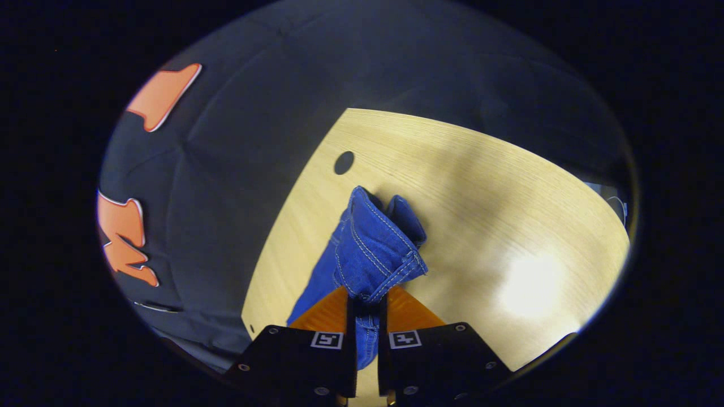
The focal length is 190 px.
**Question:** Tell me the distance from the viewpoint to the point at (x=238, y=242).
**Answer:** About 40.0 cm.

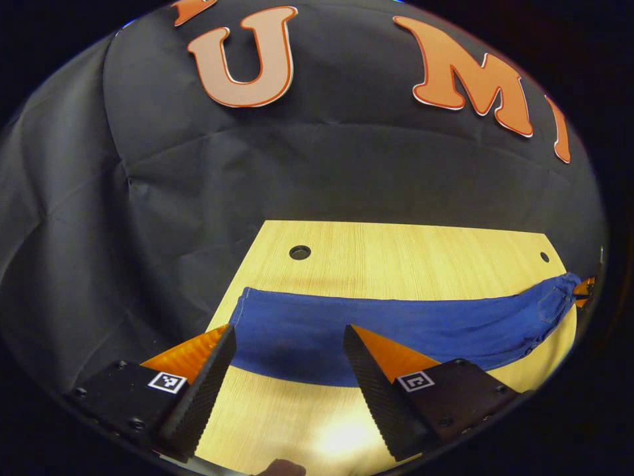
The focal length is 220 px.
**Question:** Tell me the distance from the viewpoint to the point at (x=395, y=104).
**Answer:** About 34.1 cm.

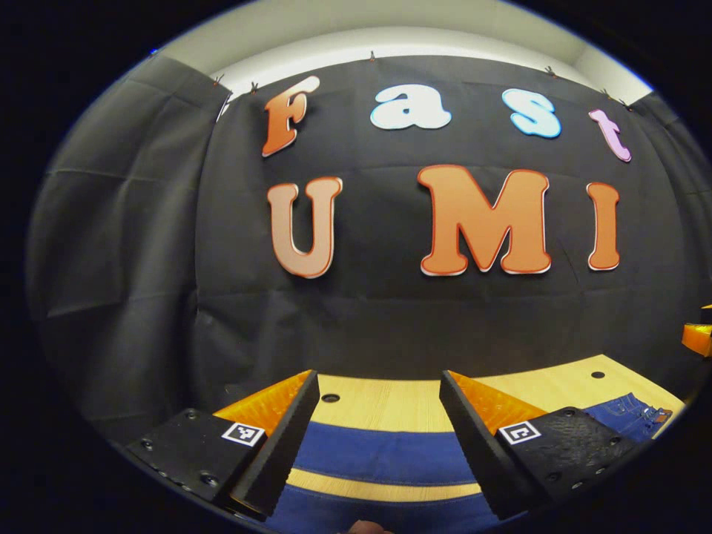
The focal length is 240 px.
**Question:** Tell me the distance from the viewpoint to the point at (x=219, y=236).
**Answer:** About 74.9 cm.

